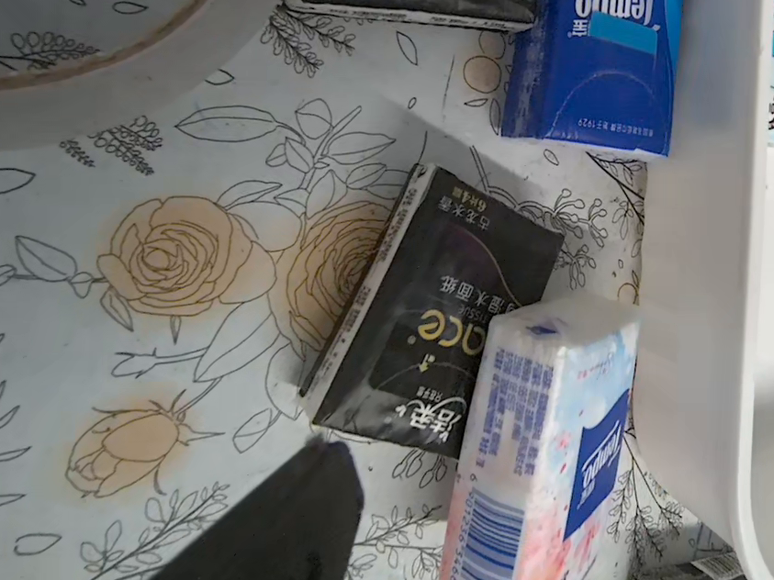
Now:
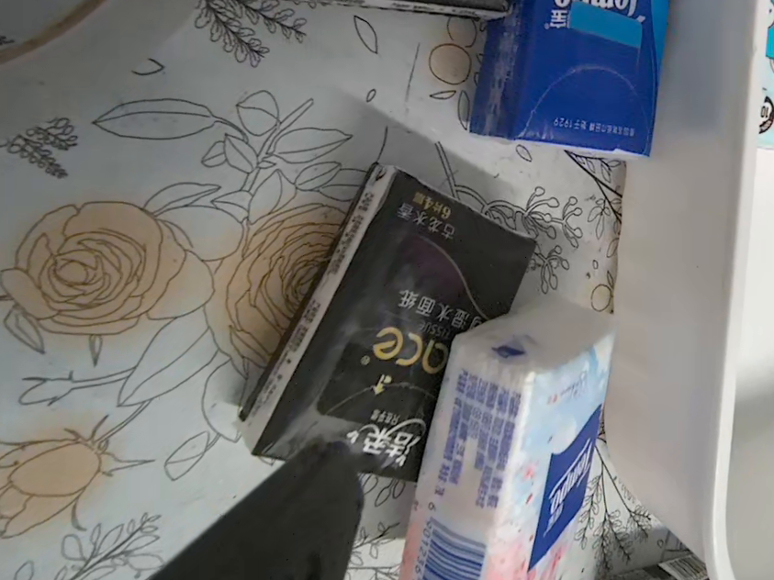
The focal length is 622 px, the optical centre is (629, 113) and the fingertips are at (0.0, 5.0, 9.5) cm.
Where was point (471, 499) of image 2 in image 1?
[510, 468]
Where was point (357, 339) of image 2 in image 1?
[404, 320]
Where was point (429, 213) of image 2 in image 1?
[466, 206]
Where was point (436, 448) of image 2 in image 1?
[476, 422]
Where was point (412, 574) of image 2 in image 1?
[456, 544]
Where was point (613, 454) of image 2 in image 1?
[643, 450]
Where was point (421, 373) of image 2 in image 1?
[462, 355]
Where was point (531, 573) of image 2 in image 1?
[566, 543]
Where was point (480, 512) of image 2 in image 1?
[518, 480]
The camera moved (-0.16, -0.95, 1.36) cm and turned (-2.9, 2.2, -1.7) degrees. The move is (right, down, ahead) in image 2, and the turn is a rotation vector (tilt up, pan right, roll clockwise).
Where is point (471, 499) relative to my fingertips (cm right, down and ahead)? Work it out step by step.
Same point in image 1: (510, 468)
Lens distortion: small
With the camera's turn undone = (510, 468) rotated by (2.9, -2.2, 1.7) degrees = (479, 426)
Shift in y = 426 - 499 = -73 px
Pixels from centre = 426 - 113 = 313 px
Depth = (focal length · move down - pixels from centre · move ahead) / shift = (622 · (-0.95) - 313 · 1.36) / (-73) = (-590.9 - 425.68) / (-73) = -1016.58 / (-73) = 13.9 cm
Right of the camera ≈ -3.6 cm
Down from the camera ≈ 8.1 cm
From the fingertips = (right, down, depth) - fingertips = (-3.6, 8.1, 13.9) - (0.0, 5.0, 9.5) = (-3.6, 3.1, 4.4) cm
Would the fingertips close on that exact spot? no
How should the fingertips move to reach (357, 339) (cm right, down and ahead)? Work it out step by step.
Same point in image 1: (404, 320)
Lens distortion: small
With the camera's turn undone = (404, 320) rotated by (2.9, -2.2, 1.7) degrees = (375, 281)
Shift in y = 281 - 339 = -58 px
Pixels from centre = 281 - 113 = 168 px
Depth = (focal length · move down - pixels from centre · move ahead) / shift = (622 · (-0.95) - 168 · 1.36) / (-58) = (-590.9 - 228.48) / (-58) = -819.38 / (-58) = 14.1 cm
Right of the camera ≈ -6.2 cm
Down from the camera ≈ 4.8 cm
From the fingertips = (right, down, depth) - fingertips = (-6.2, 4.8, 14.1) - (0.0, 5.0, 9.5) = (-6.2, -0.2, 4.6) cm
Would the fingertips close on that exact spot? no
